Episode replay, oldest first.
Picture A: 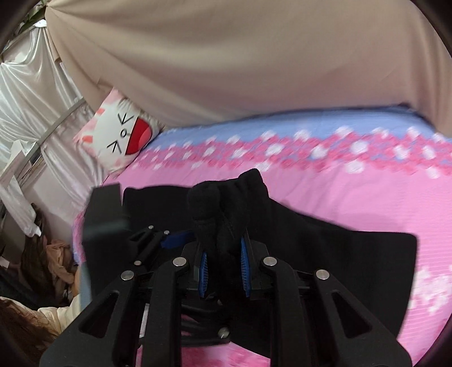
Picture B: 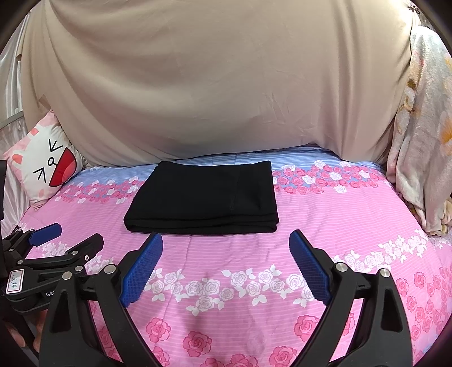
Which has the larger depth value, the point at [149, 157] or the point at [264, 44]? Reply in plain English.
The point at [149, 157] sits farther back.
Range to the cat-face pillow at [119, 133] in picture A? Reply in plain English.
67.8 cm, roughly.
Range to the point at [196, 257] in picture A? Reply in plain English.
The point at [196, 257] in picture A sits about 8.5 cm away.
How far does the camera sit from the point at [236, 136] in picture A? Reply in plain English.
That's 49.2 cm.
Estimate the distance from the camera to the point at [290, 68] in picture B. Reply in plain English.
Around 31.4 cm.
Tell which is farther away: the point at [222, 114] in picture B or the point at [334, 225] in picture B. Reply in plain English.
Farther: the point at [222, 114] in picture B
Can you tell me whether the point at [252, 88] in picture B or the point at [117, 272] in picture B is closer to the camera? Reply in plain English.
The point at [117, 272] in picture B is nearer the lens.
